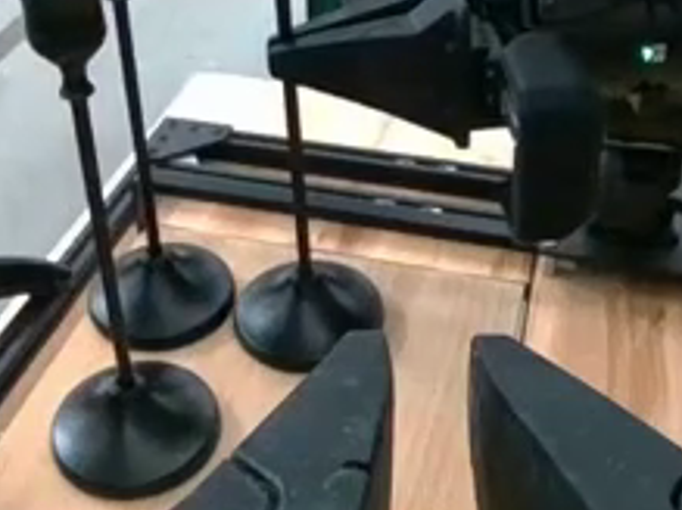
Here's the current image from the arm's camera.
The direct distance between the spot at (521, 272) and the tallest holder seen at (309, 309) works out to 27.9 centimeters.
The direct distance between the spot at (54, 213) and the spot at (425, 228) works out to 162.2 centimeters.
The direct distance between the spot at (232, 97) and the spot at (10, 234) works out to 137.9 centimeters.
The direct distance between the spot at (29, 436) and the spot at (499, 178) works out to 42.6 centimeters.
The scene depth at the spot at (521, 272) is 69.6 centimeters.
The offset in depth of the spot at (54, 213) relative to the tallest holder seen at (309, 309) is 171.9 centimeters.
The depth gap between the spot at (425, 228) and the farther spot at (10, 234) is 141.7 centimeters.
